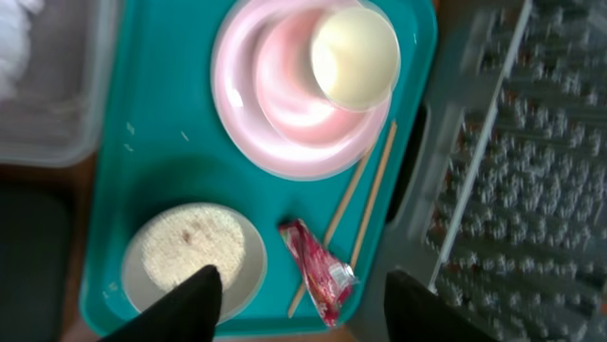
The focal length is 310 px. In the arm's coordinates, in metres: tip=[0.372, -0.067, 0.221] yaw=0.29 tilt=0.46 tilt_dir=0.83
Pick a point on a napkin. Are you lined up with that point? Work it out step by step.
Napkin: at (17, 43)
Spot straight below the gripper: (212, 157)
Error right in the image ≈ -0.133 m
Error up in the image ≈ 0.093 m
Image right, in the arm's axes = (cos(yaw), sin(yaw)) = (cos(0.29), sin(0.29)) = (0.958, 0.286)
Image up, in the arm's axes = (-sin(yaw), cos(yaw)) = (-0.286, 0.958)
Move = error right * image right + error up * image up = -0.133 * (0.958, 0.286) + 0.093 * (-0.286, 0.958) = (-0.154, 0.051) m
Goal = tip + move = (0.372, -0.067) + (-0.154, 0.051) = (0.218, -0.016) m
Distance to move = sqrt((-0.154)^2 + 0.051^2) = 0.162 m
Lined up (within 0.02 m)? 0.162 >= 0.02, so no
